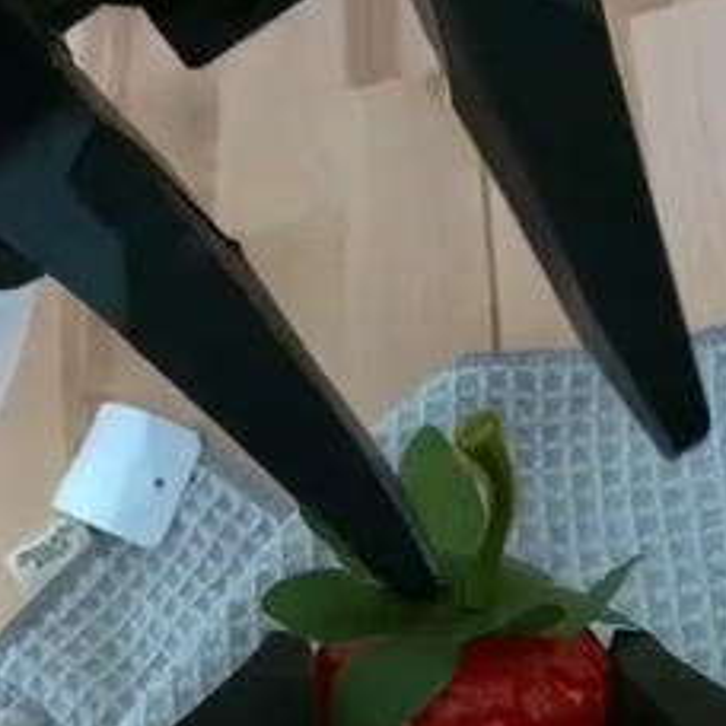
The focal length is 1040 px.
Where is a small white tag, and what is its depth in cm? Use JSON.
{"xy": [49, 552], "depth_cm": 29.5}
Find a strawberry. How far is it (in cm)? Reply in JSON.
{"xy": [460, 676], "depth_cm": 9.6}
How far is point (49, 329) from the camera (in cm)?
33.1
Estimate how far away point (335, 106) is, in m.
0.320
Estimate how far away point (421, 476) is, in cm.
11.1
